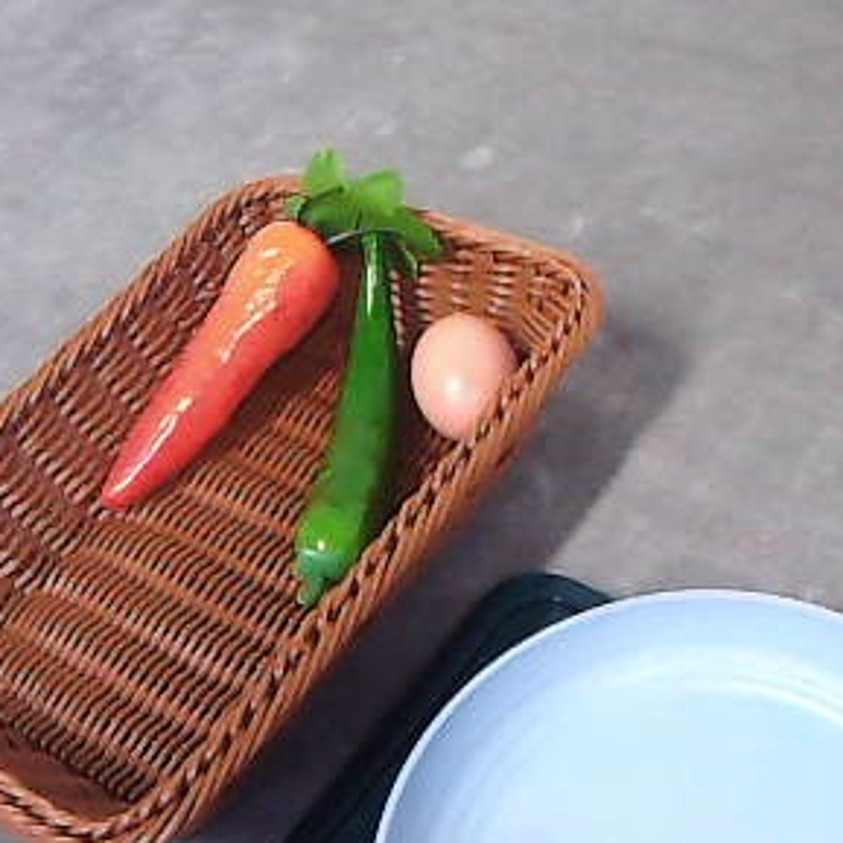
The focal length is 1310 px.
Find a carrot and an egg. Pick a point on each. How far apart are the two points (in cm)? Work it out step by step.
Carrot: at (223, 357), depth ≈ 53.8 cm
Egg: at (459, 371), depth ≈ 50.7 cm
Offset across the image ≈ 9.9 cm
Depth offset = 53.8 − 50.7 = 3.1 cm
Total distance = √(offset across the image² + depth offset²) = √(9.9² + 3.1²) = 10.4 cm
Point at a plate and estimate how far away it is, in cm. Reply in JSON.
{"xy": [733, 777], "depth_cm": 43.1}
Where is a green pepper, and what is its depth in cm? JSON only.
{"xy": [354, 430], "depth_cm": 51.3}
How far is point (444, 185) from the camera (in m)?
0.667
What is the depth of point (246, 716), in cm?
41.5
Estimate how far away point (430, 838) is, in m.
0.422
